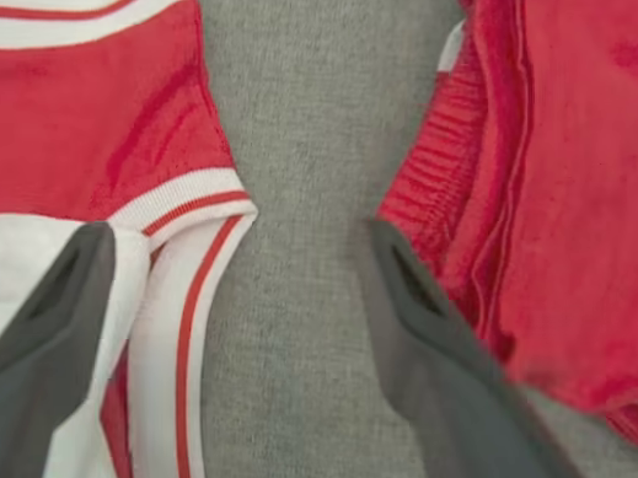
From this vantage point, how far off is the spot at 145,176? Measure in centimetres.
19.4 cm

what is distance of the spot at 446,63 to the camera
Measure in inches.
8.4 in

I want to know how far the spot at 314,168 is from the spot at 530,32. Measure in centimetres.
7.6 cm

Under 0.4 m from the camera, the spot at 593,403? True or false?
true

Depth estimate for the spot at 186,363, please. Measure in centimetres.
18.4 cm

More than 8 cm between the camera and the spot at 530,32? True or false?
true

